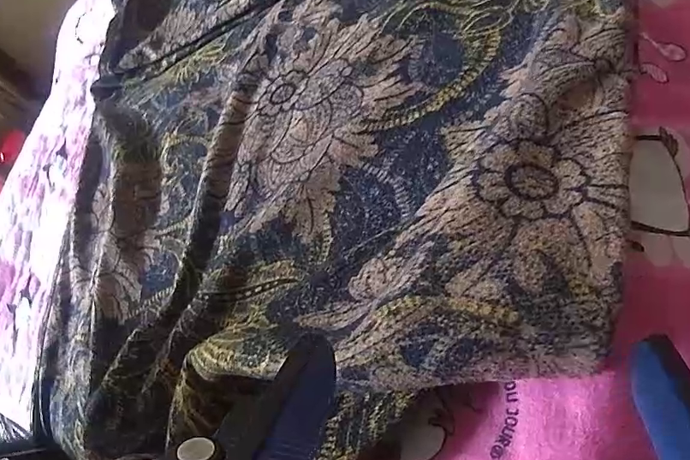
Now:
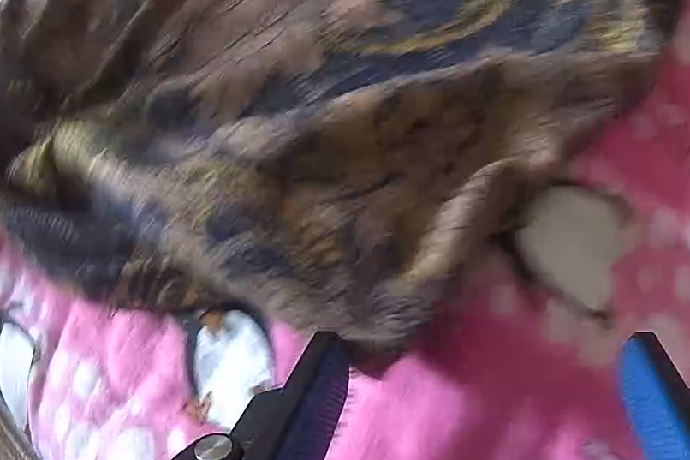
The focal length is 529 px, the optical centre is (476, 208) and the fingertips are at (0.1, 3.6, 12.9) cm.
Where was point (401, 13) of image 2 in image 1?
[420, 81]
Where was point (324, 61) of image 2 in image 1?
[378, 145]
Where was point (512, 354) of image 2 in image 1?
[633, 293]
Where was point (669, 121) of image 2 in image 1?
[672, 58]
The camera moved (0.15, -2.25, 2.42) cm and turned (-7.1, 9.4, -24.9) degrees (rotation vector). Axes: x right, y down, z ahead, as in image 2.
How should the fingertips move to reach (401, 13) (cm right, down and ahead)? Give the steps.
Match in image 1: (420, 81)
Lens distortion: too large to triangulate
Estimated depth ≈ 20.0 cm
Right of the camera ≈ -3.0 cm
Down from the camera ≈ -7.8 cm
Offset = (right, down, depth) − fingertips = (-3.0, -7.8, 20.0) − (0.1, 3.6, 12.9) = (-3.1, -11.4, 7.1) cm
Between the fingers? no
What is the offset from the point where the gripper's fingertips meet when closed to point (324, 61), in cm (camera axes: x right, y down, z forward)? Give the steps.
Match in image 1: (378, 145)
Lens distortion: too large to triangulate
Estimated depth ≈ 19.2 cm
Right of the camera ≈ -5.9 cm
Down from the camera ≈ -5.7 cm
Offset = (right, down, depth) − fingertips = (-5.9, -5.7, 19.2) − (0.1, 3.6, 12.9) = (-6.0, -9.3, 6.3) cm
Between the fingers? no
